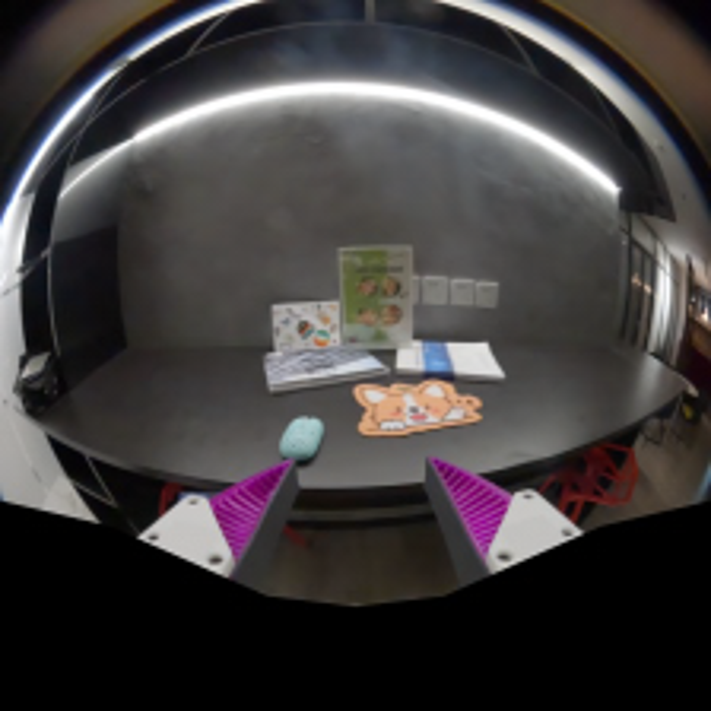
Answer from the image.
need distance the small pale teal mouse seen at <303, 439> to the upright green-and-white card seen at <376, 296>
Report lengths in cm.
51.4 centimetres.
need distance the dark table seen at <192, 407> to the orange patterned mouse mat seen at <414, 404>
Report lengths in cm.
48.8 centimetres.
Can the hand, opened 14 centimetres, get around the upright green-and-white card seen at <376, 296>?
No.
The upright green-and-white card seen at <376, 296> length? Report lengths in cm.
30.8 centimetres.
